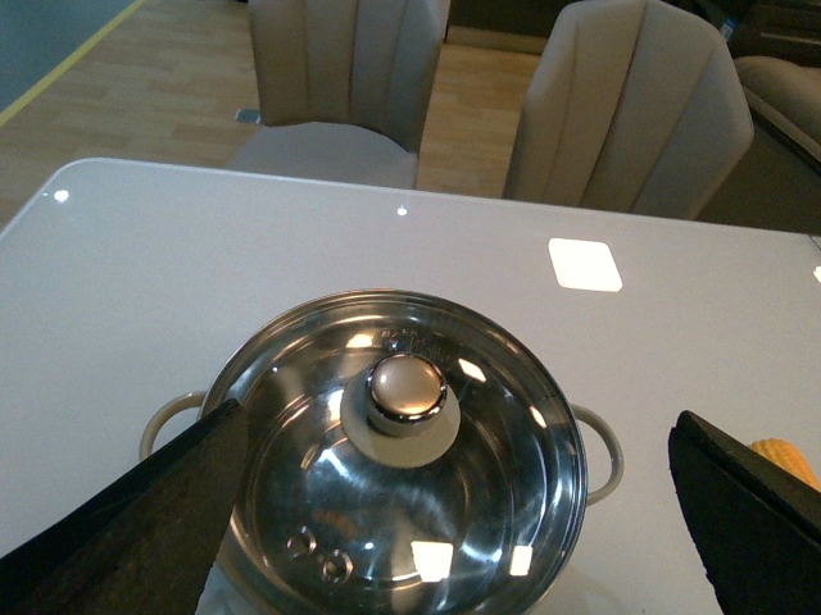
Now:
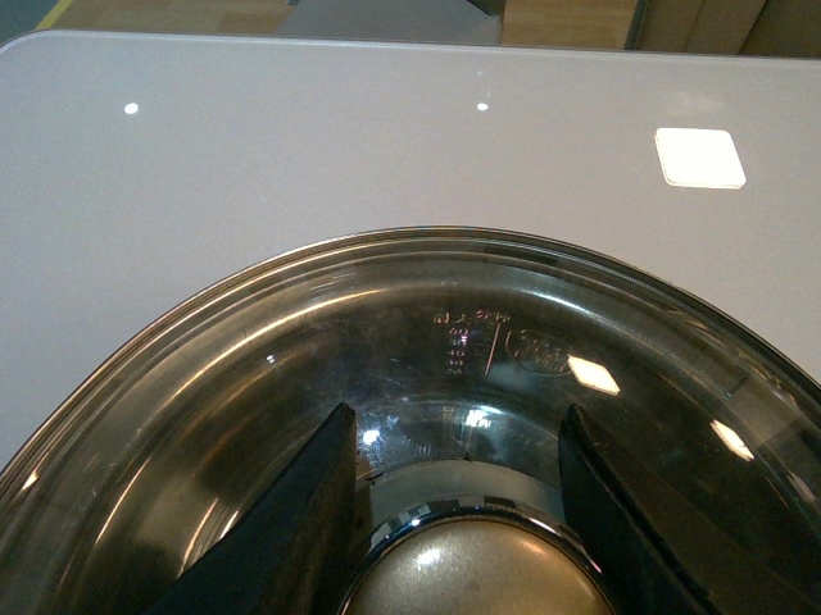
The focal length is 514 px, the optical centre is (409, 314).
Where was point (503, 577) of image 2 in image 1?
[416, 362]
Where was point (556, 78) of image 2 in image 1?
[451, 211]
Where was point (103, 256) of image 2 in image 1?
[159, 310]
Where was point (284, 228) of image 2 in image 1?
[281, 296]
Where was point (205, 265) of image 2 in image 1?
[231, 317]
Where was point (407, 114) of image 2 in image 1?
[357, 229]
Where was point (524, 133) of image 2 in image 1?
[431, 244]
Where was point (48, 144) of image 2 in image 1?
[109, 235]
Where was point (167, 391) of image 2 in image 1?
[276, 349]
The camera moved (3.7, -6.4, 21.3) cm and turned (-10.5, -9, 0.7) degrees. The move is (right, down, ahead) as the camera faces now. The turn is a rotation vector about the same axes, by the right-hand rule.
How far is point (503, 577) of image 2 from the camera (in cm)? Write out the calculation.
Match in image 1: (416, 362)
Lens distortion: small
Without the rotation = (416, 362) rotated by (10.5, 9, -0.7) degrees = (498, 267)
Disparity in y = 267 - 577 = -310 px
Pixels from centre = 267 - 314 = -47 px
Depth = (focal length × move down - pixels from centre × move ahead) / disparity = (514 × (-6.4) - (-47) × 21.3) / (-310) = (-3289.6 - (-1001.1)) / (-310) = -2288.5 / (-310) = 7.4 cm
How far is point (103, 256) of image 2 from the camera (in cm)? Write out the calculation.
Match in image 1: (159, 310)
Lens distortion: small
Without the rotation = (159, 310) rotated by (10.5, 9, -0.7) degrees = (249, 220)
Disparity in x = 249 - 103 = 146 px
Pixels from centre = 249 - 409 = -160 px
Depth = (focal length × move right - pixels from centre × move ahead) / disparity = (514 × 3.7 - (-160) × 21.3) / 146 = (1901.8 - (-3408)) / 146 = 5309.8 / 146 = 36.4 cm
